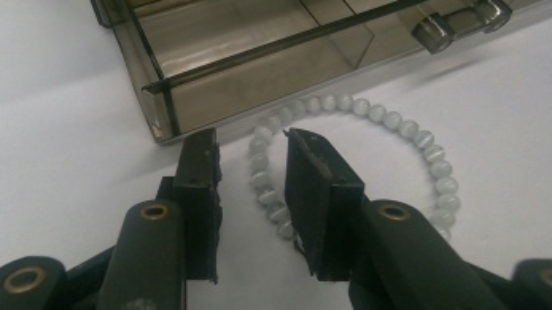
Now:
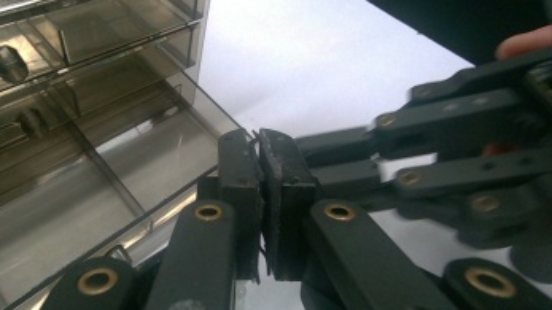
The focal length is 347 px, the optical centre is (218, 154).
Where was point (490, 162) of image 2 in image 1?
out of view
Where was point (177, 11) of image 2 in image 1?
out of view
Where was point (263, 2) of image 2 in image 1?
out of view
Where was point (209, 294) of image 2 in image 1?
on the gripper
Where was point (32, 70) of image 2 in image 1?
out of view
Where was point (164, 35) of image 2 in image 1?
out of view
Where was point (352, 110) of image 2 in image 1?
out of view
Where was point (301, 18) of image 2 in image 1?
out of view
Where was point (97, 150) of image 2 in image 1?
out of view
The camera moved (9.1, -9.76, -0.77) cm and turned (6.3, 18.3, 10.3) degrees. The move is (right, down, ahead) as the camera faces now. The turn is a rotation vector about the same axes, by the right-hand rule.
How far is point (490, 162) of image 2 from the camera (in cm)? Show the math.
In image 1: out of view, so can't triangulate
Estimated depth: about 11.2 cm
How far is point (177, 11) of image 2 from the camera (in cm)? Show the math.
In image 1: out of view, so can't triangulate
Estimated depth: about 17.7 cm
